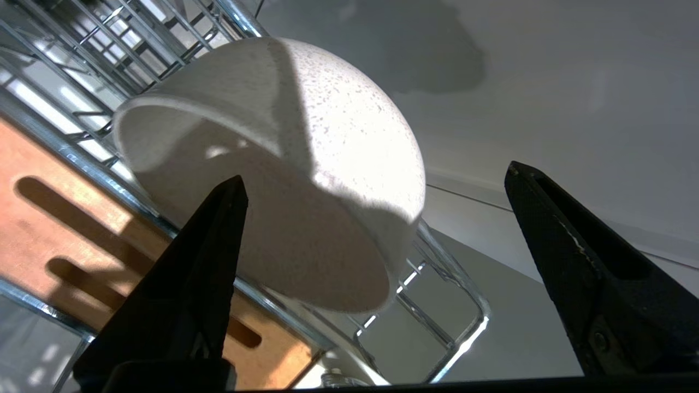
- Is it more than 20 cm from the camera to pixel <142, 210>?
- no
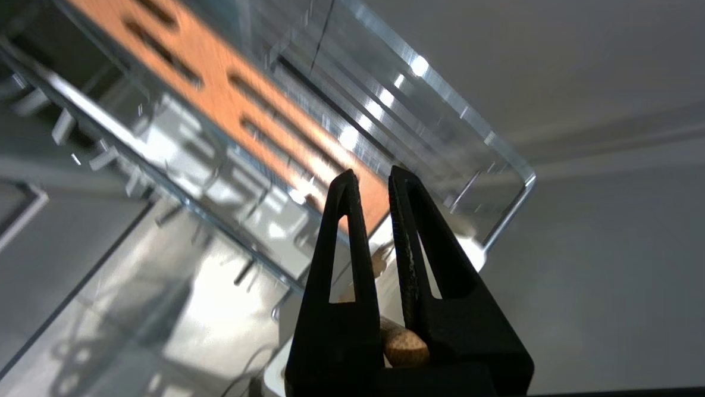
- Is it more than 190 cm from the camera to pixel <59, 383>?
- no
